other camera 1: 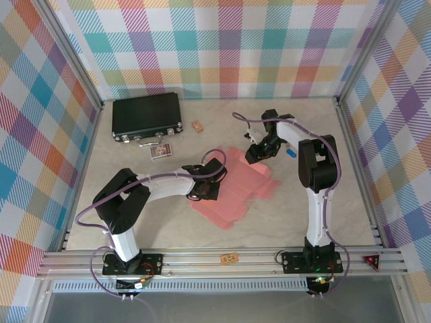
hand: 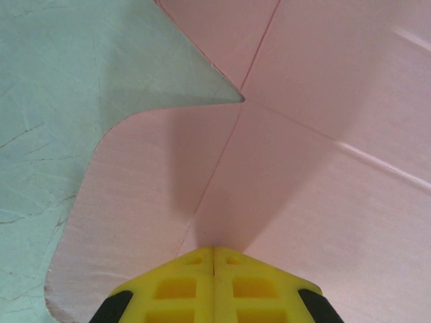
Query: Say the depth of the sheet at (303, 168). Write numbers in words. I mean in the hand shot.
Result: Nine centimetres
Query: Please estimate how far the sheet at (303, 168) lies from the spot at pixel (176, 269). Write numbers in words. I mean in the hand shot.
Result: Five centimetres
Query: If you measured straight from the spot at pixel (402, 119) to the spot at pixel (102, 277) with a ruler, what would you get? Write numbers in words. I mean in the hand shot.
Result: Twelve centimetres
